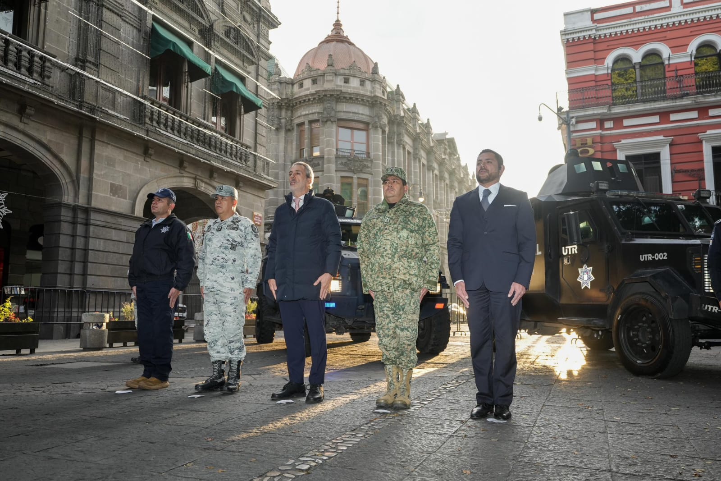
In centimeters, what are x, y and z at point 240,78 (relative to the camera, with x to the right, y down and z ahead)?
(-454, -616, 2106)

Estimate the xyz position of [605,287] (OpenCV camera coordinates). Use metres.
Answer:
(3.12, 0.60, 7.07)

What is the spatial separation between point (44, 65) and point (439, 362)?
11910mm

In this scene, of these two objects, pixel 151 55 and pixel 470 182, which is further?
pixel 470 182

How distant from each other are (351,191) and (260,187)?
564 inches

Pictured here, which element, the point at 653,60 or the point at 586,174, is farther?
the point at 653,60

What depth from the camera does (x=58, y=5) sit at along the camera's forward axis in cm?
1407

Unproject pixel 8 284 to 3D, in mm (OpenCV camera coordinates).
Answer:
(-10825, 1359, 17078)

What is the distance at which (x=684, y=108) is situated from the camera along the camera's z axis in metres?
21.5

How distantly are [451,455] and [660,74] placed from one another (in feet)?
77.9

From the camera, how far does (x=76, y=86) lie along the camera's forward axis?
14164 millimetres

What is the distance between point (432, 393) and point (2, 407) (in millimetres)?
3660

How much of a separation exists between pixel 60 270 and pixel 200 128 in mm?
6684

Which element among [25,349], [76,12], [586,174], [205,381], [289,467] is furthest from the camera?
[76,12]

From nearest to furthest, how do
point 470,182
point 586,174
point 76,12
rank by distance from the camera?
point 586,174, point 76,12, point 470,182

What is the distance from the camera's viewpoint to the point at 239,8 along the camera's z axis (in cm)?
2125

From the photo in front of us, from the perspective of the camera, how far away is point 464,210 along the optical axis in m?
4.68

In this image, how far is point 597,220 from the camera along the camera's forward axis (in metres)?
7.33

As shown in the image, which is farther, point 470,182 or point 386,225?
point 470,182

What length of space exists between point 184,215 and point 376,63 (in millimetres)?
21516

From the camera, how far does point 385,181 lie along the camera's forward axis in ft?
16.0

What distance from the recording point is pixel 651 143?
2161cm

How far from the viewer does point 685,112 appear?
21531 mm
